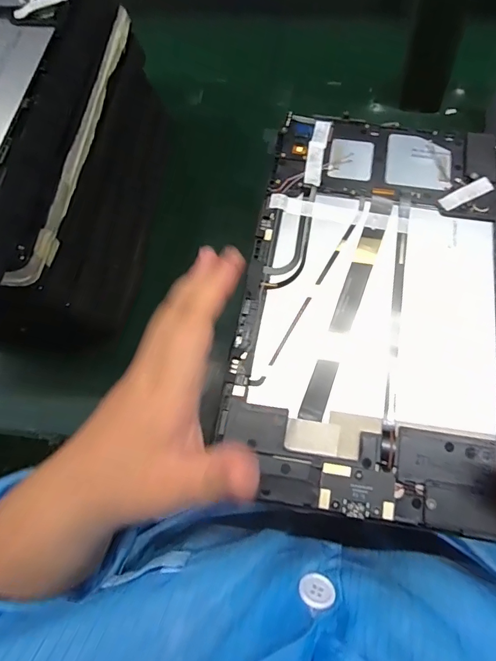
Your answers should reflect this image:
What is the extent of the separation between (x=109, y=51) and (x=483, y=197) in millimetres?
289

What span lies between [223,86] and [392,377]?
391mm

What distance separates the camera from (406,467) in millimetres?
205

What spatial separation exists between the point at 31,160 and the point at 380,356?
0.227m

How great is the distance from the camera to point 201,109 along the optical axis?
0.432 metres

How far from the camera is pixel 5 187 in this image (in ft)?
0.772

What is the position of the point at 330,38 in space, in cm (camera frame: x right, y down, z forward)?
(9.7, -34.1, 44.4)

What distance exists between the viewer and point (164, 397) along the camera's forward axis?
0.209 m

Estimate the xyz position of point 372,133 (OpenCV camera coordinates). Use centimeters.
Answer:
(8.4, -13.4, 26.1)

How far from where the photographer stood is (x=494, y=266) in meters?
0.228

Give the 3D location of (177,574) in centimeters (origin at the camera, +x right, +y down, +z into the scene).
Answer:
(-3.2, 11.8, 22.6)

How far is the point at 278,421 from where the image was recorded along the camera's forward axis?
0.221 m

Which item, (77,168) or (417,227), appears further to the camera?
(77,168)

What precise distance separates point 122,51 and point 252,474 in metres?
0.328

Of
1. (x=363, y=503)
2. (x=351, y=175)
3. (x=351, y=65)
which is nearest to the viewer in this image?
(x=363, y=503)

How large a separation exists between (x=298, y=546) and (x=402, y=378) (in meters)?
0.125

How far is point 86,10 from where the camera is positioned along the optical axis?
0.917ft

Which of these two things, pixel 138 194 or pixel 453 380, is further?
pixel 138 194

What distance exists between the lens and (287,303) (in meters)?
0.238

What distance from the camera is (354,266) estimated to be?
23.8 cm

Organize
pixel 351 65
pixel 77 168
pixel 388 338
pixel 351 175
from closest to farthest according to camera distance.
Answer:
pixel 388 338 < pixel 351 175 < pixel 77 168 < pixel 351 65

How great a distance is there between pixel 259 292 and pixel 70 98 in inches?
7.05

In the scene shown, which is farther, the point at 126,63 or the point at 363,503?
the point at 126,63
